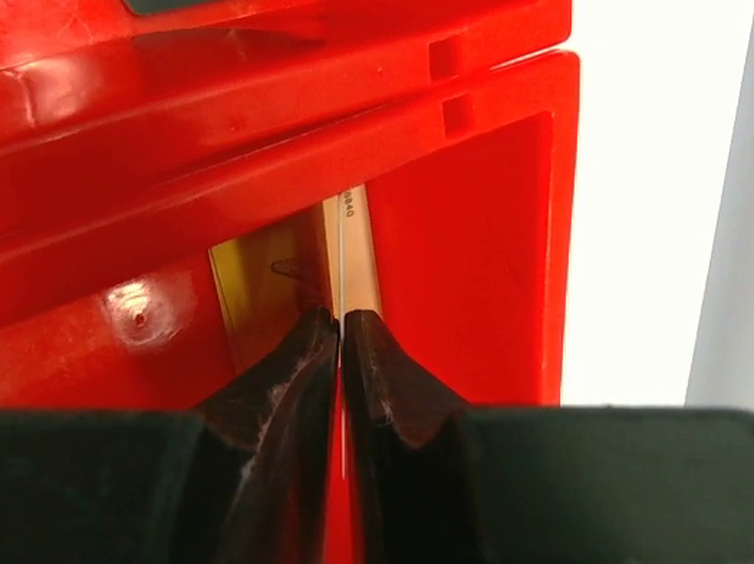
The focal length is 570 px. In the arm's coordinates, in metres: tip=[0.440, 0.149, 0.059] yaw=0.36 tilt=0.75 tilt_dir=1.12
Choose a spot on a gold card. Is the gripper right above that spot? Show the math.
Gold card: pixel (354, 243)
Going straight down, the gripper lands at: (282, 273)
Gap right in the image ≈ 0.025 m
Gap up in the image ≈ 0.006 m
Image right, in the arm's axes = (cos(yaw), sin(yaw)) = (cos(0.36), sin(0.36)) = (0.936, 0.352)
Image up, in the arm's axes = (-sin(yaw), cos(yaw)) = (-0.352, 0.936)
Move = gap right × image right + gap up × image up = 0.025 × (0.936, 0.352) + 0.006 × (-0.352, 0.936) = (0.021, 0.014) m
Target = tip + move = (0.440, 0.149) + (0.021, 0.014) = (0.461, 0.163) m
Distance to move = √(0.021² + 0.014²) = 0.025 m
Lined up (within 0.02 m)? 0.025 ≥ 0.02, so no
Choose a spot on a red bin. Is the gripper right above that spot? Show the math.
Red bin: pixel (497, 221)
Going straight down, the gripper lands at: (282, 273)
Gap right in the image ≈ 0.030 m
Gap up in the image ≈ 0.028 m
Image right, in the arm's axes = (cos(yaw), sin(yaw)) = (cos(0.36), sin(0.36)) = (0.936, 0.352)
Image up, in the arm's axes = (-sin(yaw), cos(yaw)) = (-0.352, 0.936)
Move = gap right × image right + gap up × image up = 0.030 × (0.936, 0.352) + 0.028 × (-0.352, 0.936) = (0.018, 0.037) m
Target = tip + move = (0.440, 0.149) + (0.018, 0.037) = (0.458, 0.186) m
Distance to move = √(0.018² + 0.037²) = 0.041 m
Lined up (within 0.02 m)? 0.041 ≥ 0.02, so no
